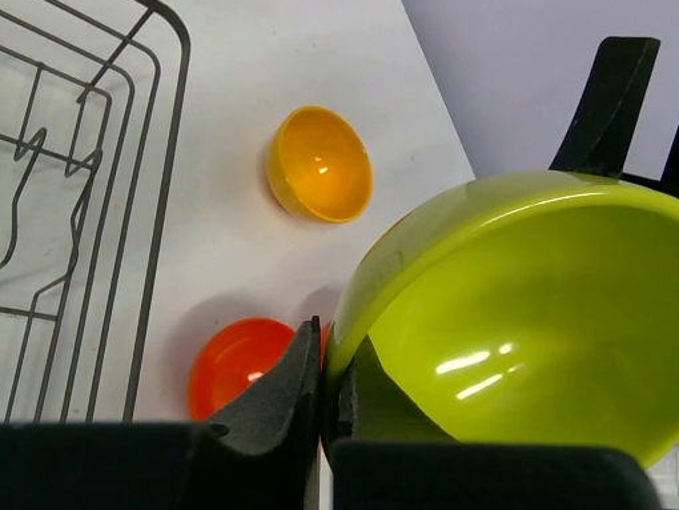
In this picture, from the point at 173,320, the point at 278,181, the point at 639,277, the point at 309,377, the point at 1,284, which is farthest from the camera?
the point at 278,181

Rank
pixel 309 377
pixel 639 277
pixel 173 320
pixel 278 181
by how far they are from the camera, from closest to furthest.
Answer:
pixel 309 377
pixel 639 277
pixel 173 320
pixel 278 181

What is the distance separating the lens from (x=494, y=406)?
0.586 ft

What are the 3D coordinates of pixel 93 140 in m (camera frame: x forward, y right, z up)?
(0.400, -0.184, 0.086)

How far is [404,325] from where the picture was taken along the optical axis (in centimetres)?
17.3

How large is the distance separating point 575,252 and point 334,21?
545 mm

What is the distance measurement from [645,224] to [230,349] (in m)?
0.328

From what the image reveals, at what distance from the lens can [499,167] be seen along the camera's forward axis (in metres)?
0.772

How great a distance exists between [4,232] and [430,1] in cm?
62.7

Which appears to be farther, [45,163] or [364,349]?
[45,163]

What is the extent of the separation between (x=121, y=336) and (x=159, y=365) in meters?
0.036

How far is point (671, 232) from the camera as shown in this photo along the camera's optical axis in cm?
12.4

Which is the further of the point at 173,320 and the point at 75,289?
the point at 173,320

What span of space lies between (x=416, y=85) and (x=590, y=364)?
60.3 centimetres

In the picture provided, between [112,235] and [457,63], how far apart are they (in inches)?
21.90

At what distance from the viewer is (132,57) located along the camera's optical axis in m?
0.438

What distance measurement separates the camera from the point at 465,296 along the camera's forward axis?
0.579 feet

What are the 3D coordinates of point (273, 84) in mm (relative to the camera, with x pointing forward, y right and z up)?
(536, -66, 172)

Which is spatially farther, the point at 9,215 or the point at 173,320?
the point at 173,320

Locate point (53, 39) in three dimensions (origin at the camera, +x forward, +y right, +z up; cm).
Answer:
(38.9, -20.7, 15.6)

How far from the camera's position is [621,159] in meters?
0.197

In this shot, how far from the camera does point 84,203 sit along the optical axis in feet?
1.262

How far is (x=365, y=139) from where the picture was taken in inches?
24.30
